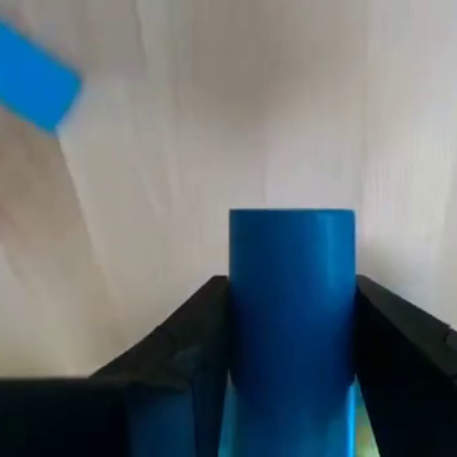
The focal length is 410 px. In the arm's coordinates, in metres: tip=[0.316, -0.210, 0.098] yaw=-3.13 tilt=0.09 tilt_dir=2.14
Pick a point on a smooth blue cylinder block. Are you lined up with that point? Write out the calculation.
Smooth blue cylinder block: at (292, 273)
Where the gripper would land: (286, 298)
Gap right in the picture ≈ -0.003 m
Gap up in the picture ≈ 0.019 m
Picture right, in the arm's axes = (cos(yaw), sin(yaw)) = (cos(-3.13), sin(-3.13)) = (-1.000, -0.012)
Picture up, in the arm's axes = (-sin(yaw), cos(yaw)) = (0.012, -1.000)
Move = gap right * picture right + gap up * picture up = -0.003 * (-1.000, -0.012) + 0.019 * (0.012, -1.000) = (0.003, -0.019) m
Goal = tip + move = (0.316, -0.210) + (0.003, -0.019) = (0.319, -0.229) m
Length of the move = sqrt(0.003^2 + (-0.019)^2) = 0.019 m
Lined up (within 0.02 m)? 0.019 < 0.02, so yes
